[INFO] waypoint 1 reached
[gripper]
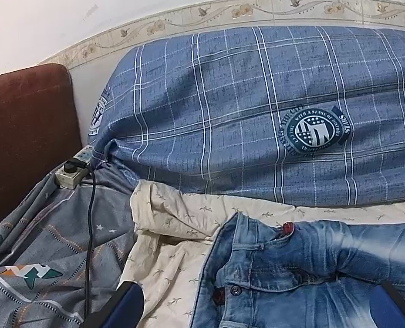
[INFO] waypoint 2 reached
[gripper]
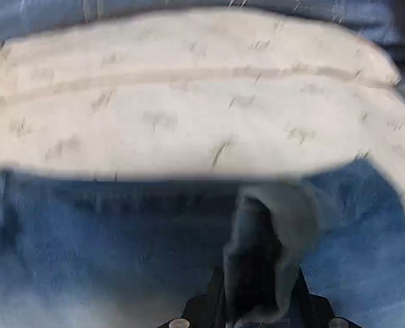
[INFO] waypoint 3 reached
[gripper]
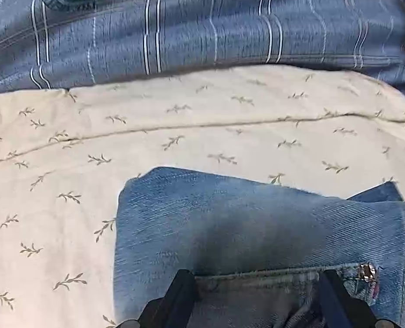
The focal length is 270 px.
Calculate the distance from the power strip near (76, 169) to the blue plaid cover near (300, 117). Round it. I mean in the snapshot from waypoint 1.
55 centimeters
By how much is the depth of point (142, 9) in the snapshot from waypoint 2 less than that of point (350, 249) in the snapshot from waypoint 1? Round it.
7 centimeters
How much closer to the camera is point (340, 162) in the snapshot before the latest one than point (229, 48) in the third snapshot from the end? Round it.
42 centimeters
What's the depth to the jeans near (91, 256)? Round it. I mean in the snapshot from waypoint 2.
12 centimeters
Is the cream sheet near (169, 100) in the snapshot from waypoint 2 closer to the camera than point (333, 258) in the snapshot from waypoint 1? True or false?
True
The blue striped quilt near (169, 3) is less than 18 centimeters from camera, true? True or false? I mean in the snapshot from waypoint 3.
False
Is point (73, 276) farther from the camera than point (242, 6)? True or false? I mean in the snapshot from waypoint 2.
False
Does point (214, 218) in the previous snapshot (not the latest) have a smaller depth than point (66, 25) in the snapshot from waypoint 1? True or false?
True
